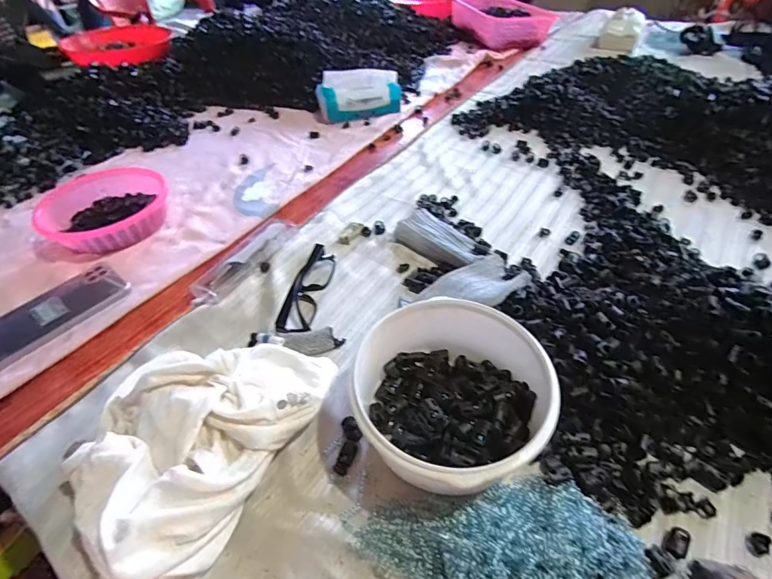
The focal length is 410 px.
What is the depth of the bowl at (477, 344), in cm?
36.1
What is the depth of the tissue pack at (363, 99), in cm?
85.2
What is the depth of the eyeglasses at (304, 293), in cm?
50.0
